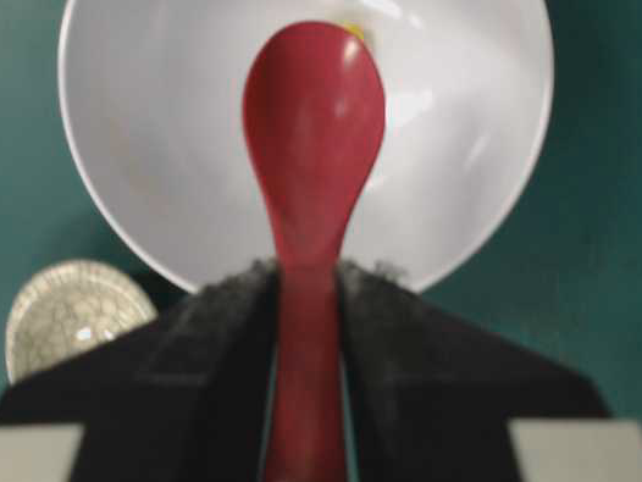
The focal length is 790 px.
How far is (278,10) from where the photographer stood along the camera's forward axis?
0.30m

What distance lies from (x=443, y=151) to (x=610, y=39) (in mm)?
85

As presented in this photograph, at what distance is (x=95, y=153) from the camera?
0.26m

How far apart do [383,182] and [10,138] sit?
15.3 cm

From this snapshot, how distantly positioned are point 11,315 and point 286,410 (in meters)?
0.19

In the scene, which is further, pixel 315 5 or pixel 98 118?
pixel 315 5

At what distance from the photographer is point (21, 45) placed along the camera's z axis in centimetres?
31.7

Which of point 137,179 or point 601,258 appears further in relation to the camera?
point 601,258

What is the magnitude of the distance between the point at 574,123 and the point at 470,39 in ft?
0.21

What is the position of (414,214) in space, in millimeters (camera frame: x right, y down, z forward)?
(33, -9, 279)

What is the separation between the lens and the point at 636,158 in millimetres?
311

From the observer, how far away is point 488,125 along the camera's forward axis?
0.27 meters

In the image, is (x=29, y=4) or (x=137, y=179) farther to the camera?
(x=29, y=4)

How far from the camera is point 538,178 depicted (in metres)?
0.32

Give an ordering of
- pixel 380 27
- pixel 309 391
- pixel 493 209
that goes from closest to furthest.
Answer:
pixel 309 391 → pixel 493 209 → pixel 380 27

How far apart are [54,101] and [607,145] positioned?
220 millimetres

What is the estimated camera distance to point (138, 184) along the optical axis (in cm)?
26.6

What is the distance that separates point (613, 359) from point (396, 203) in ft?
0.38

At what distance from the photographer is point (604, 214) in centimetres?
31.5

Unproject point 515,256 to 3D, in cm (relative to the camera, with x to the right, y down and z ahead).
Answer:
(7.8, 0.6, 31.8)

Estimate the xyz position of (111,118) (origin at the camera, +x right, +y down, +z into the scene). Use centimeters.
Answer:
(-7.0, -4.1, 26.3)

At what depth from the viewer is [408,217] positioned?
10.98 inches

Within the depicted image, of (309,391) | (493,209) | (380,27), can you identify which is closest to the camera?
(309,391)
